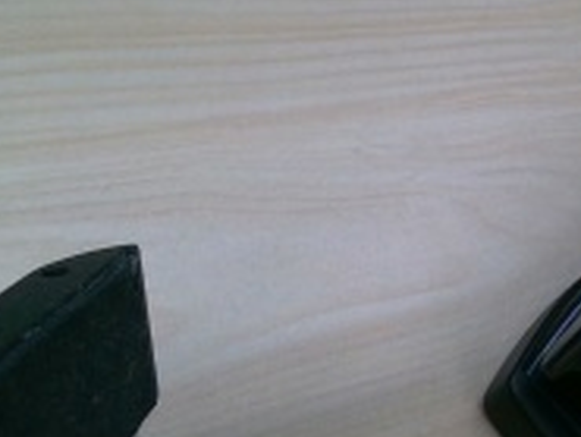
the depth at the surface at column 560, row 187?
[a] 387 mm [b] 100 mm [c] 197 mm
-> [c]
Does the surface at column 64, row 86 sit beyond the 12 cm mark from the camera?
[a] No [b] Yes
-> [b]
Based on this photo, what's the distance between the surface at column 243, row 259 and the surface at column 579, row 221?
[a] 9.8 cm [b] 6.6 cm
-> [a]
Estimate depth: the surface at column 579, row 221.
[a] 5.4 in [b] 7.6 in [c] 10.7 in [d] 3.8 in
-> [b]
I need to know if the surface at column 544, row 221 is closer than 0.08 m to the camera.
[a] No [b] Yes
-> [a]
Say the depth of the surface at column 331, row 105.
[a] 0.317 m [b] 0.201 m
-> [b]
